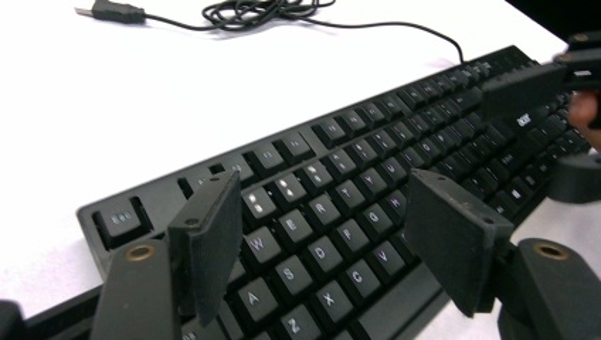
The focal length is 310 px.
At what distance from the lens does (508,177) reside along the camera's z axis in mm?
216

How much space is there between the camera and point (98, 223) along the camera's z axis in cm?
13.1

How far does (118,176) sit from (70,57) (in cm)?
10.0

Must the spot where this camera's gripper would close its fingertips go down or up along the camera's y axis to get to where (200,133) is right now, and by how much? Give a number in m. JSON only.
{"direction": "up", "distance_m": 0.029}

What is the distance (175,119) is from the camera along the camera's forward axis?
19.3cm

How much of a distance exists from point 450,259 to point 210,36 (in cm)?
23.9

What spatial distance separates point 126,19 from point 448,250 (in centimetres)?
26.1

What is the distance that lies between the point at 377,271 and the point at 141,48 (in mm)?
217

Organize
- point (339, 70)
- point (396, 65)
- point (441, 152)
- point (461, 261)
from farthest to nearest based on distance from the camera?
point (396, 65) > point (339, 70) > point (441, 152) > point (461, 261)

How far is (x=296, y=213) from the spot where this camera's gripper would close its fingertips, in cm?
4.6

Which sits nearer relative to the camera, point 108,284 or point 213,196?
point 108,284

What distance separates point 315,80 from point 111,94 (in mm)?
146

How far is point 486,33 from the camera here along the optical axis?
1.308ft

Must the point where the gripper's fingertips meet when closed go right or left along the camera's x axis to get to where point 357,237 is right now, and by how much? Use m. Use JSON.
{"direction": "right", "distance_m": 0.019}

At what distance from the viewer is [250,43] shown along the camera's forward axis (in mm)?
255

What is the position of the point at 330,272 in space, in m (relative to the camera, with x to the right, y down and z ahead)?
(0.015, 0.049, 0.144)

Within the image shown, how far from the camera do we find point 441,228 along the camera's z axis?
3.27 inches

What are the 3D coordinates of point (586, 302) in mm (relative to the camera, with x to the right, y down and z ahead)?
(48, 22, 51)

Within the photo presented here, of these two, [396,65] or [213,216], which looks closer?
[213,216]

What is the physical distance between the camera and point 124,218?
13.1 cm

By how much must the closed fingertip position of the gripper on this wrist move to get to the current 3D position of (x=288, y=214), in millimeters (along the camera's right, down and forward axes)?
(-16, 16, 40)

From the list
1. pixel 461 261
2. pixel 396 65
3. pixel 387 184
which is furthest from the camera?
pixel 396 65

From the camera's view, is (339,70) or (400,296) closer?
(400,296)

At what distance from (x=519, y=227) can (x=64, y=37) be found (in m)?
0.34

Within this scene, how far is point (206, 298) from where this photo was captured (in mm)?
71

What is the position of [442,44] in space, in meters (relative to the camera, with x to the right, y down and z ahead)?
(0.163, -0.142, 0.346)

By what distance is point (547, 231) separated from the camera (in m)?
0.22
